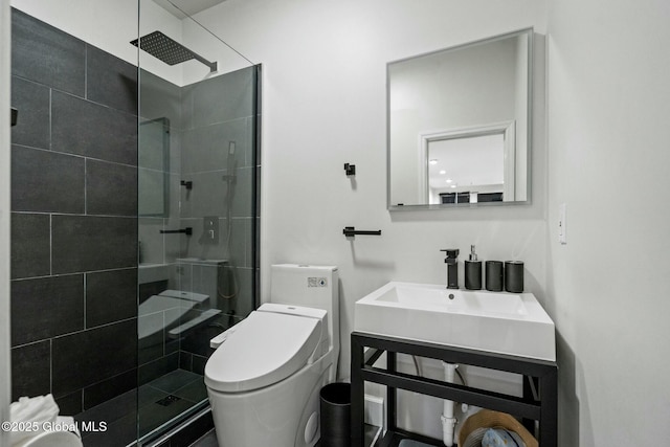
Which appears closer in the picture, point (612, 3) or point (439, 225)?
point (612, 3)

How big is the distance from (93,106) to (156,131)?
28.6 inches

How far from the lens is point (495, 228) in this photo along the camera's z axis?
54.5 inches

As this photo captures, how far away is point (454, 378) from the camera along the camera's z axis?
4.53ft

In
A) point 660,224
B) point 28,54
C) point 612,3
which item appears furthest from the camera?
point 28,54

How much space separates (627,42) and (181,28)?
6.60 feet

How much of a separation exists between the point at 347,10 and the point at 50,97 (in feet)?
5.48

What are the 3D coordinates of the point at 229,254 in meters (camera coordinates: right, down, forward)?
(-0.63, 0.19, 1.86)

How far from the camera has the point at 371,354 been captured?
1456 millimetres

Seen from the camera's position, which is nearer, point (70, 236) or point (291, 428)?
point (291, 428)

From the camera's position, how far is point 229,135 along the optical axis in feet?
6.06

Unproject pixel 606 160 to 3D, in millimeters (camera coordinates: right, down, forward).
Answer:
(604, -140, 686)

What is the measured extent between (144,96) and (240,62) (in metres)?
0.76

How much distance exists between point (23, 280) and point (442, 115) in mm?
2219

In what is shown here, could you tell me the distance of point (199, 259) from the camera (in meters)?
1.71

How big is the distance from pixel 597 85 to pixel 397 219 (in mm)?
951

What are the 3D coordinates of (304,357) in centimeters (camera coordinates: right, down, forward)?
(-14, 59, 136)

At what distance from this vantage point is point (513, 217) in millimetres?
1355

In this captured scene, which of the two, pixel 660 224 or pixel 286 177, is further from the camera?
pixel 286 177

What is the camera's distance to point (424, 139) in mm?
1513

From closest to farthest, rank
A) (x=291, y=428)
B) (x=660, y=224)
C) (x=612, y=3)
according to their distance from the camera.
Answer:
1. (x=660, y=224)
2. (x=612, y=3)
3. (x=291, y=428)

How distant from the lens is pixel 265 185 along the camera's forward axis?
6.51 ft

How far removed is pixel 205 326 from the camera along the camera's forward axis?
1746 mm
